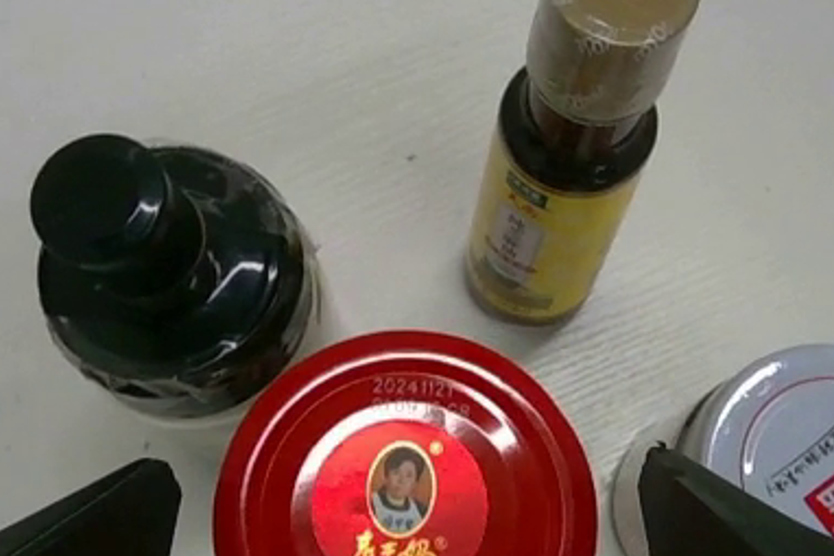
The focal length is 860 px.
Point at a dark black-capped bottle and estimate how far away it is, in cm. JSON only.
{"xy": [180, 291], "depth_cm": 17.0}
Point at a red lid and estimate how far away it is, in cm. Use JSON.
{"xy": [402, 511], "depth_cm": 14.5}
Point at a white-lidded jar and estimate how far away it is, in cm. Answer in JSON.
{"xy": [819, 428], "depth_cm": 19.0}
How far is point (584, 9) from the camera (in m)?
0.151
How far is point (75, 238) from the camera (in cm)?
14.8
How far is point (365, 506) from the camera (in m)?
0.145
